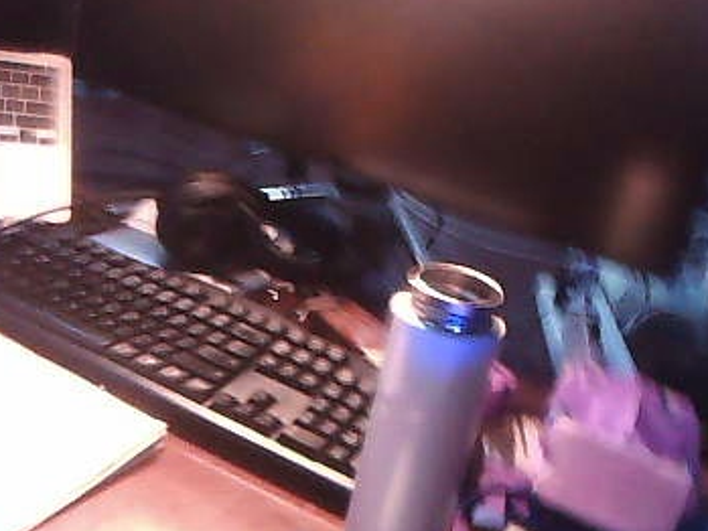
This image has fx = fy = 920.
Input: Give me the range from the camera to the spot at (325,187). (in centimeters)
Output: 104.5 centimeters
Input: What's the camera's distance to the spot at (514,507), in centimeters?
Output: 66.5 centimeters
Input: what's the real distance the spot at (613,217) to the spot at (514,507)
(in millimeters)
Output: 279 millimeters
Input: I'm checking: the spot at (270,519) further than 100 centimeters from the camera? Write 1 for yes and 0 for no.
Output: 0
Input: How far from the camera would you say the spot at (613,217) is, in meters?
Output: 0.802 meters
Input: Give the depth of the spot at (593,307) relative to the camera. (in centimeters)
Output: 100.0 centimeters
